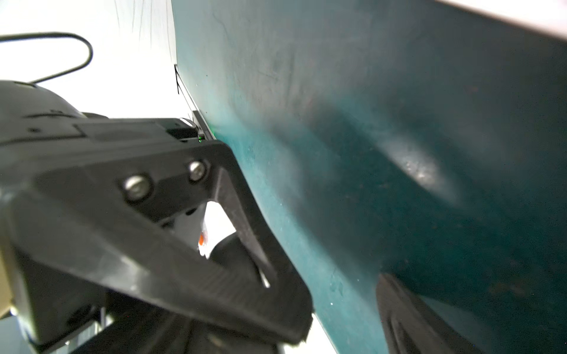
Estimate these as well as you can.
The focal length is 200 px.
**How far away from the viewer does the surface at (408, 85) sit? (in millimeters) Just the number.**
74

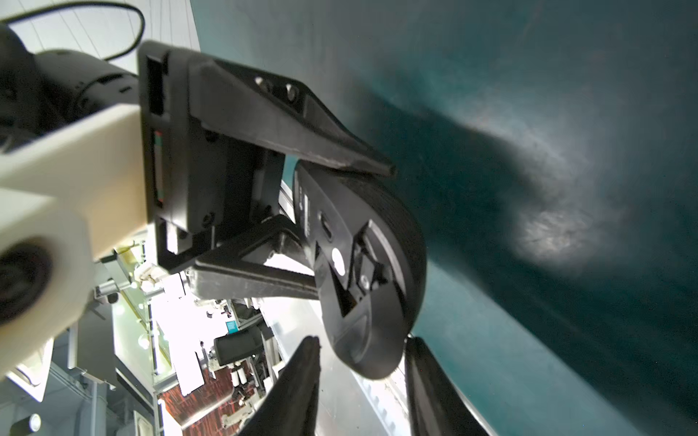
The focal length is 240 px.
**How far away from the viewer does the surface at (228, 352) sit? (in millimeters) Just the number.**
2262

